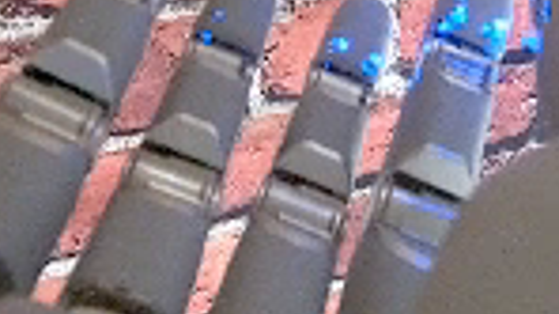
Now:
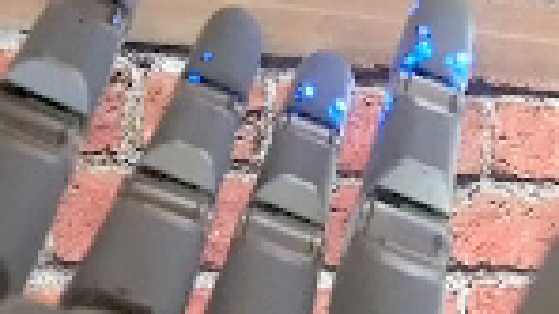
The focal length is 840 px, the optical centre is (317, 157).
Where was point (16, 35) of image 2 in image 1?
out of view
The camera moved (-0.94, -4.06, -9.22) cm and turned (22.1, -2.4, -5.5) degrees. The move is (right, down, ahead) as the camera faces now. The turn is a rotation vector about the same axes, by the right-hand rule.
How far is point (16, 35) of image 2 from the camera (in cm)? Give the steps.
Same point in image 1: out of view, so can't triangulate
Depth ~ 52.6 cm
